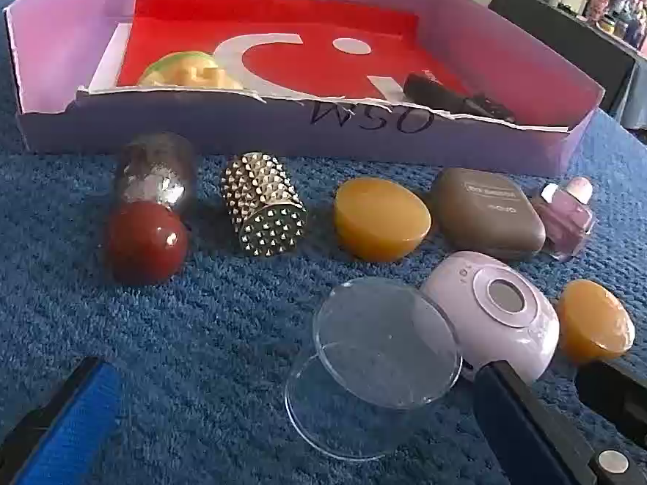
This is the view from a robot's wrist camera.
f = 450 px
(1) Suppose a gust pushed the studded gold cylinder @ column 265, row 204 leftward in the camera's view. Would that bring it nearer to the red-capped bottle @ column 149, row 217 side to side?
Solution: yes
(2) If you stood in front of the camera looking at it, would the yellow toy be on your left?
Solution: no
(3) If the camera pans steadily, which direction, left or right, makes the yellow toy drop out of view soonest?
Solution: right
